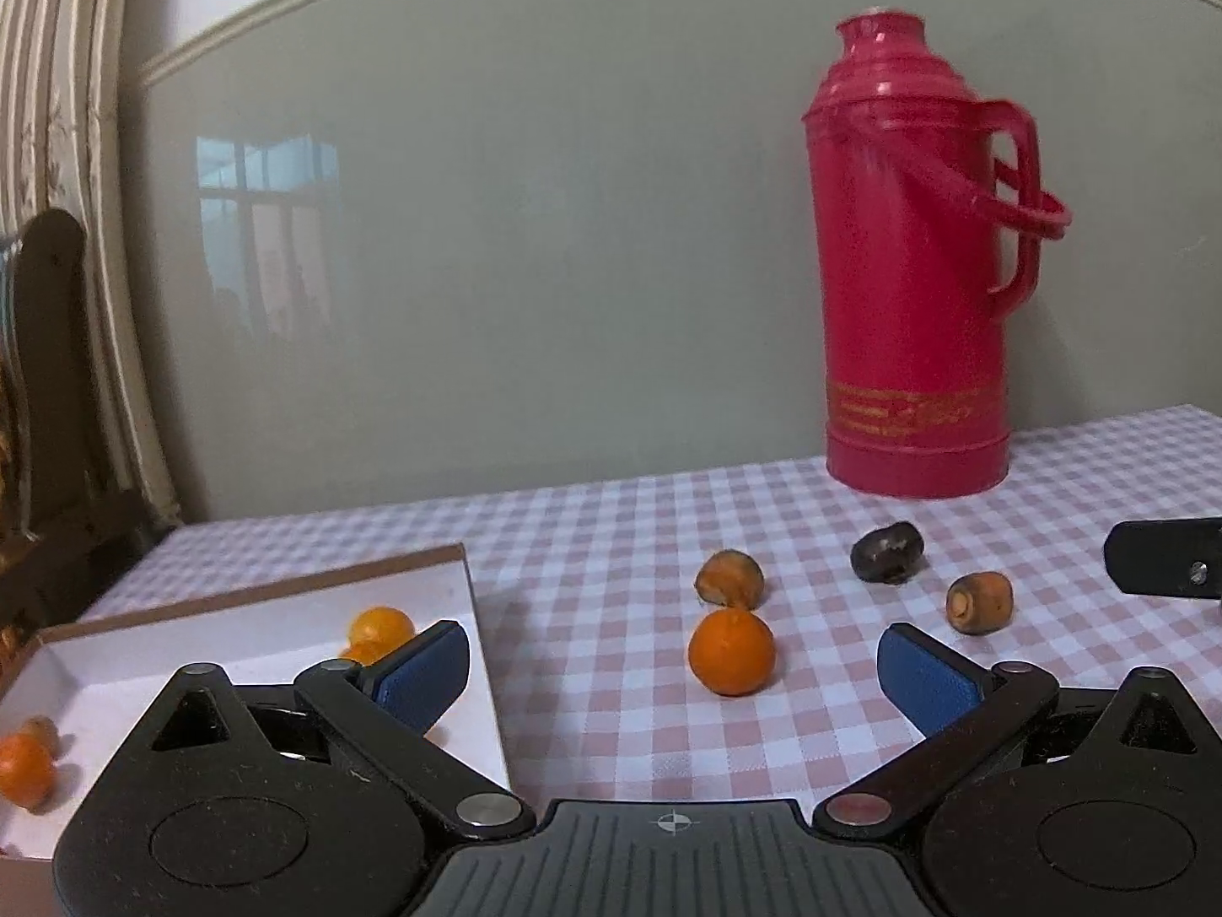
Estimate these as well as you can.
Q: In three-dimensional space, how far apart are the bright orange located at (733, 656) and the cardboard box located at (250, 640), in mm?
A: 277 millimeters
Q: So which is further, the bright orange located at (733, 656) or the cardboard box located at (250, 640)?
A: The cardboard box
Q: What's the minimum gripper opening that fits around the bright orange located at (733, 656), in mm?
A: 39 millimeters
